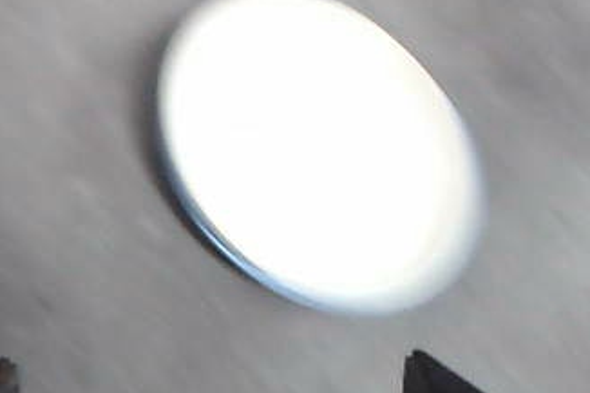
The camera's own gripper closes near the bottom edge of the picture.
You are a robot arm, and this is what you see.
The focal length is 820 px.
how far in front of the tool tip is the white plate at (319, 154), along the approach
Tell me briefly.
That'd be 37.2 cm.
Lateral shift needed to align the end effector with the white plate? Tell me briefly.
It comes to 6.3 cm right.
